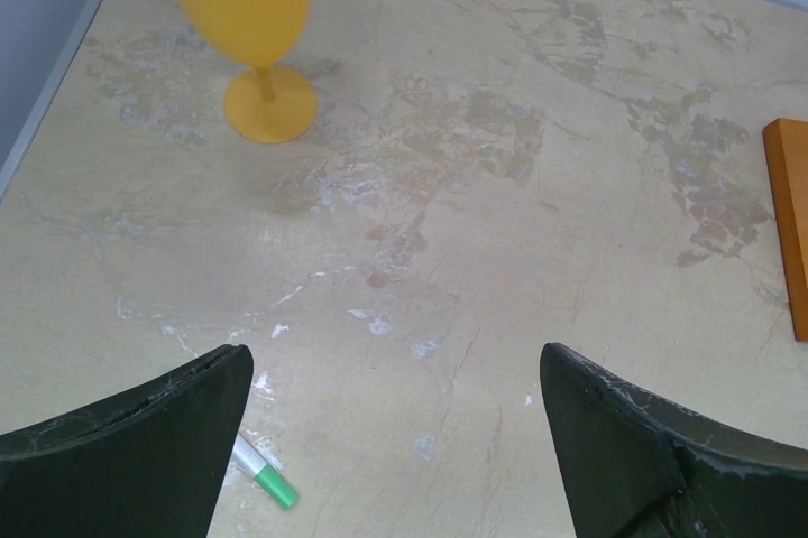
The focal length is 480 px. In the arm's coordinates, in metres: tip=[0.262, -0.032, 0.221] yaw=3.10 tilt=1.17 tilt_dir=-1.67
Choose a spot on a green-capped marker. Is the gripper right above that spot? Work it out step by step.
Green-capped marker: at (266, 476)
Spot straight below the gripper: (363, 403)
Gap right in the image ≈ -0.061 m
Gap up in the image ≈ -0.048 m
Image right, in the arm's axes = (cos(yaw), sin(yaw)) = (cos(3.10), sin(3.10)) = (-0.999, 0.042)
Image up, in the arm's axes = (-sin(yaw), cos(yaw)) = (-0.042, -0.999)
Move = gap right × image right + gap up × image up = -0.061 × (-0.999, 0.042) + (-0.048) × (-0.042, -0.999) = (0.063, 0.045) m
Target = tip + move = (0.262, -0.032) + (0.063, 0.045) = (0.325, 0.013) m
Length of the move = √(0.063² + 0.045²) = 0.077 m
Lined up (within 0.02 m)? 0.077 ≥ 0.02, so no
